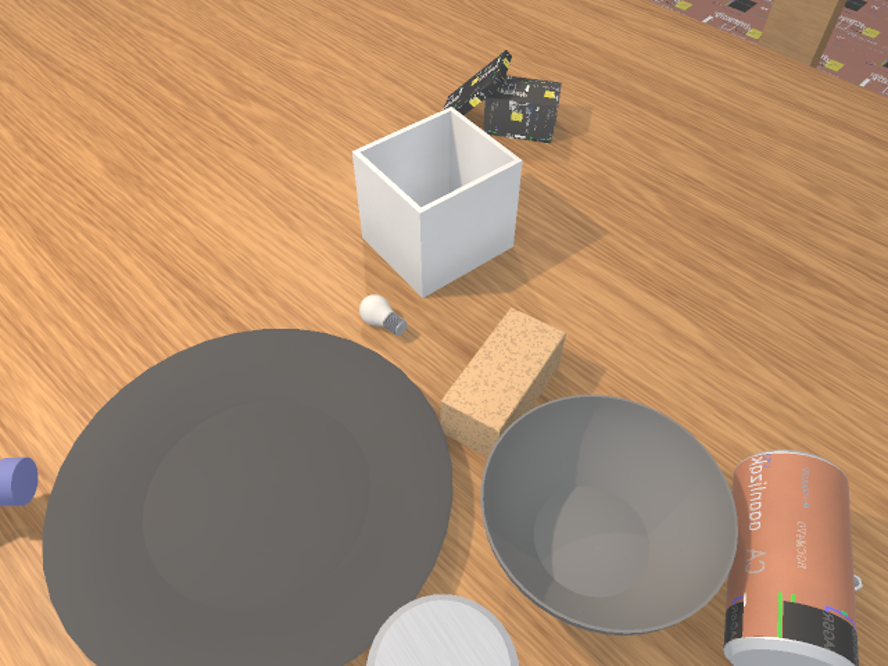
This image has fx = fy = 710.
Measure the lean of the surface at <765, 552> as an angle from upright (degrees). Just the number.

48

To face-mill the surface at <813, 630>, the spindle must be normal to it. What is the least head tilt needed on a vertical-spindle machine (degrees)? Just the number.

0

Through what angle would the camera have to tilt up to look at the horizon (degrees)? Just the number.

52

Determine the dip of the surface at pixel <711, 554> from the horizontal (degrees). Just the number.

63

